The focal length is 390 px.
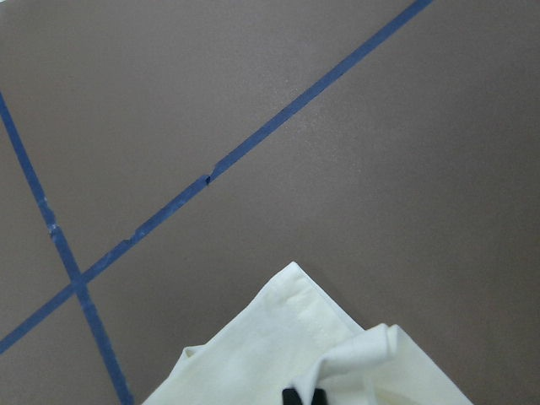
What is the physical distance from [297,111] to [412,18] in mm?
113

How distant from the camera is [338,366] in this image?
0.638 ft

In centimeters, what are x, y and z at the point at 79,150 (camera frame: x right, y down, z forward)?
(-17.3, -4.6, 35.2)

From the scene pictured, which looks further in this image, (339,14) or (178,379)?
(339,14)

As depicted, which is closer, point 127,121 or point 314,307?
point 314,307

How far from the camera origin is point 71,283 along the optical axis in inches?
11.76

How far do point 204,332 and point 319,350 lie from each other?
7.6 cm

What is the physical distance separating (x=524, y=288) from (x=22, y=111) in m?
0.46

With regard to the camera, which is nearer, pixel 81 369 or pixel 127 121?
pixel 81 369

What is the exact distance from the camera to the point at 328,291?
0.24 meters

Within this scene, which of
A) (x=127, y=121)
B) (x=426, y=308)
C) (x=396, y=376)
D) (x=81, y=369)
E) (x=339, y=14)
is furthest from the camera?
(x=127, y=121)

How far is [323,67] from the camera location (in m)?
0.30

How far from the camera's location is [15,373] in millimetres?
283

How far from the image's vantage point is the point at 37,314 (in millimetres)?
297

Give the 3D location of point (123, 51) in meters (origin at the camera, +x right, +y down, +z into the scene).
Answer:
(-0.146, -0.148, 0.386)

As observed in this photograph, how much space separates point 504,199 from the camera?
22.9cm

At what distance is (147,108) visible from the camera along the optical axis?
346mm

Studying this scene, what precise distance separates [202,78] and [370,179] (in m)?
0.18

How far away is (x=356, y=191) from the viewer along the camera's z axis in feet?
0.85

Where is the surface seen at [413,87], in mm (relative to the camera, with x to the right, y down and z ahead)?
(101, -80, 275)

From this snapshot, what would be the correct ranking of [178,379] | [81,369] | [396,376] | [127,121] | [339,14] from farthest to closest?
[127,121] → [339,14] → [81,369] → [178,379] → [396,376]

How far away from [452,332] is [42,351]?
27.7 cm

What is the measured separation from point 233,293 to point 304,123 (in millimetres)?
133
